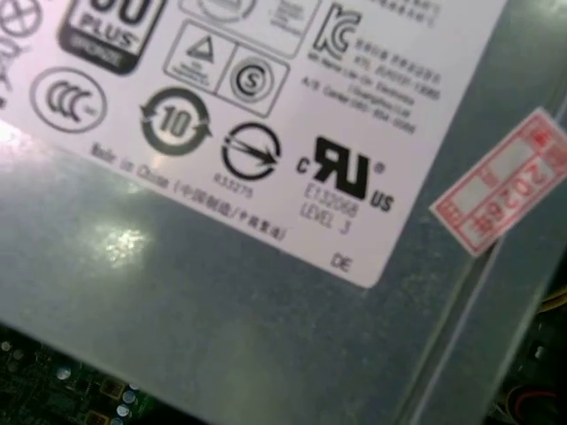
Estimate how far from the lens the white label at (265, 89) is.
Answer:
I'd estimate 3.5 centimetres.
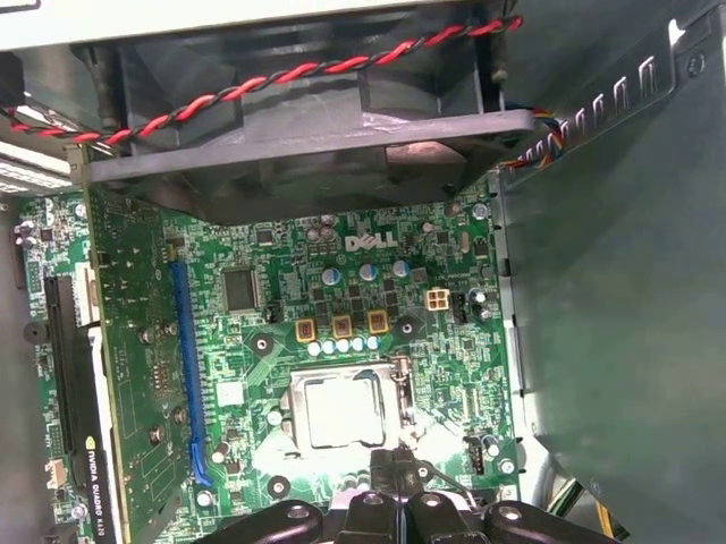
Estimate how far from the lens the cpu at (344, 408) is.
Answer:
I'd estimate 22.6 centimetres.
